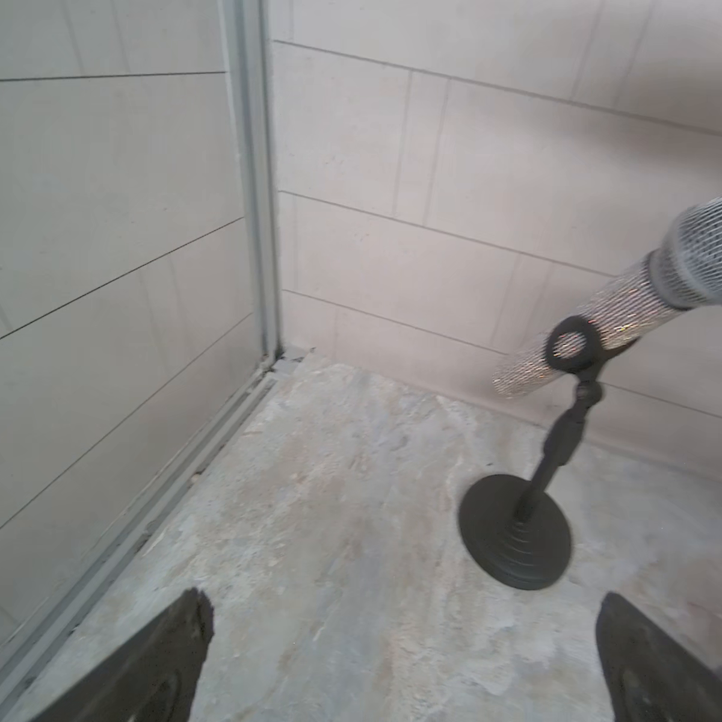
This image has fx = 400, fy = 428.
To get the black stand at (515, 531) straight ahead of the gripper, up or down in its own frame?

It's down.

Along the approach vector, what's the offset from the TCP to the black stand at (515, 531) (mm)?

219 mm forward.

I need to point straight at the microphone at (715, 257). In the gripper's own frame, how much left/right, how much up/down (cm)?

The gripper should go 15.4 cm right and 4.7 cm up.

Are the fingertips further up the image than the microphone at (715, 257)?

No.

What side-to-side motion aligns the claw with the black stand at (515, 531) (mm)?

About 107 mm right.

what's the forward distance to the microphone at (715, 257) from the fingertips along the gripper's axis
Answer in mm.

Still 140 mm.

